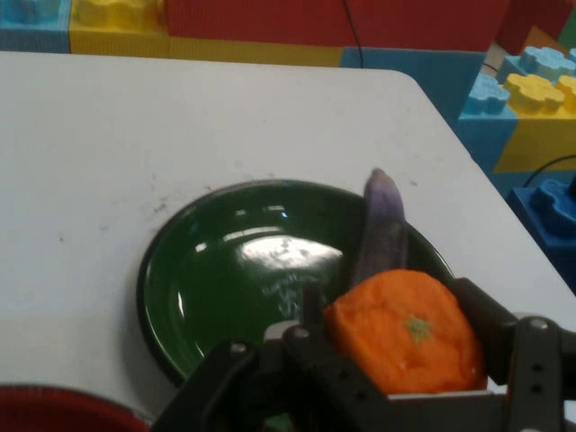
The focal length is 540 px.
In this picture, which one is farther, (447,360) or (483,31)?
(483,31)

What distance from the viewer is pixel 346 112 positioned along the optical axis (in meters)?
0.614

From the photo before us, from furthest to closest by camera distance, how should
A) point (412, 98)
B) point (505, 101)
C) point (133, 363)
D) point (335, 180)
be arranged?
point (505, 101) → point (412, 98) → point (335, 180) → point (133, 363)

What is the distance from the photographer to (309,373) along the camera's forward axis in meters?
0.116

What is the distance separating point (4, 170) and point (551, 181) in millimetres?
871

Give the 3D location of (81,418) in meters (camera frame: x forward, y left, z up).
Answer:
(0.282, 0.106, -0.104)

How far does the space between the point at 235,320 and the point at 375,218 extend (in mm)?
127

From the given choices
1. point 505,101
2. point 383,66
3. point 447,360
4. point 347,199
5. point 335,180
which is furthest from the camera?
point 505,101

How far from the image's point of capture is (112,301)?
37.5cm

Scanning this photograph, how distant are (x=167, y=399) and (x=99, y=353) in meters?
0.054

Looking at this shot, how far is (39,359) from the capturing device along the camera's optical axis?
1.100ft

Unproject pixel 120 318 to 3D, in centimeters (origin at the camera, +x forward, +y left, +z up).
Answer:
(36.6, 11.3, -6.9)

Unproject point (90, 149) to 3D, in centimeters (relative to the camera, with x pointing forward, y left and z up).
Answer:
(48.8, 17.6, 5.8)

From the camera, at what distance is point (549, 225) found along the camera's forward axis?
915 millimetres

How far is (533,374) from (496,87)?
1.212 meters

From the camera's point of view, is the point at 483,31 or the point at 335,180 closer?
the point at 335,180

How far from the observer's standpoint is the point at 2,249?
0.391 m

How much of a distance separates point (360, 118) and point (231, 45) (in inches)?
15.50

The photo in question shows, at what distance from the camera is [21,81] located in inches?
21.56

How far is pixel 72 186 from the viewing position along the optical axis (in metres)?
0.450

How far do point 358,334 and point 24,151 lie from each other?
41.3 centimetres

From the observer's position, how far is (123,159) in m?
0.486
